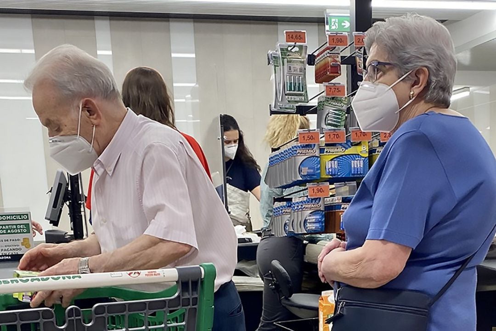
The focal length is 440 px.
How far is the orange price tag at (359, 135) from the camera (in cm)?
236.5
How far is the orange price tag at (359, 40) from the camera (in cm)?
243.8
